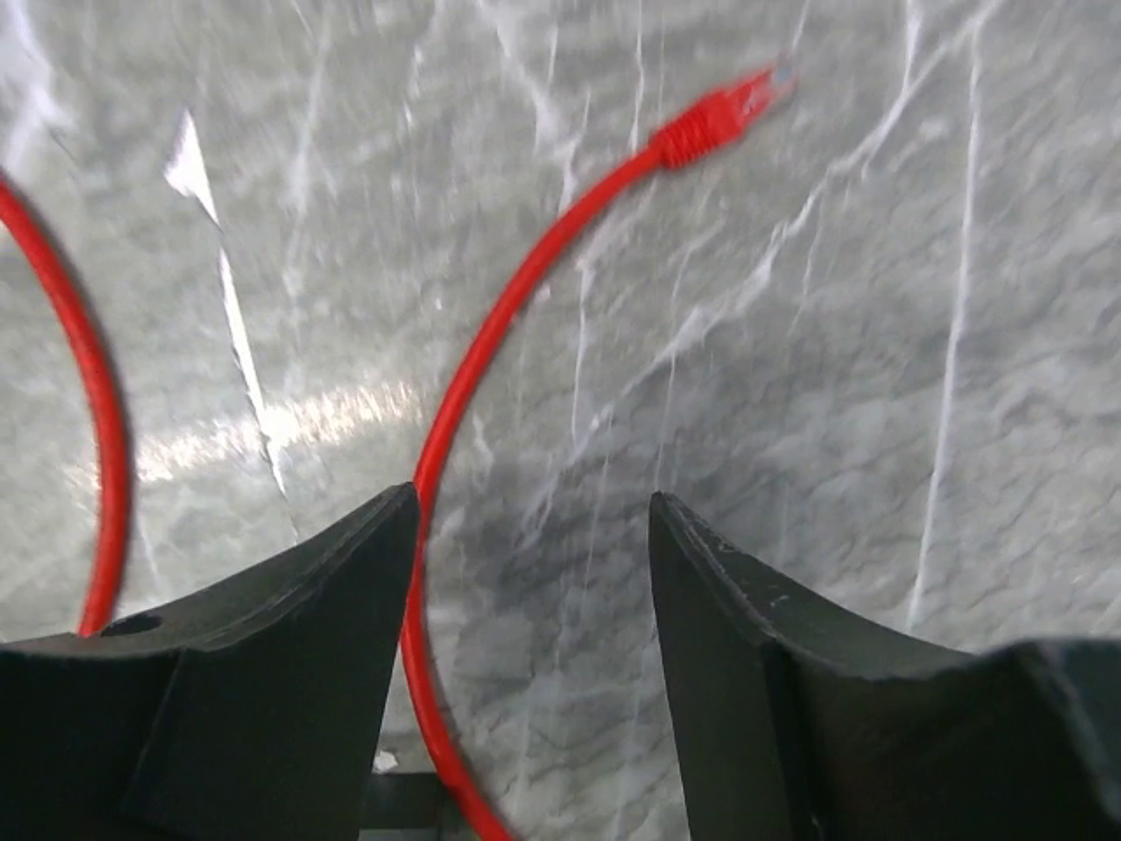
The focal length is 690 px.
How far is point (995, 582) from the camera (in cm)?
19.4
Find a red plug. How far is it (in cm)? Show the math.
Position in the image: (726, 113)
Opposite edges: (713, 91), (736, 138)
Apparent span = √((736 - 713)² + (138 - 91)²) = 52 px
Physical span ≈ 1.4 cm
Depth = focal length × physical span / apparent span = 690 × 1.4 / 52 = 18.6 cm
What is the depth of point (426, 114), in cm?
18.1
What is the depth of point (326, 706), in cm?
9.6
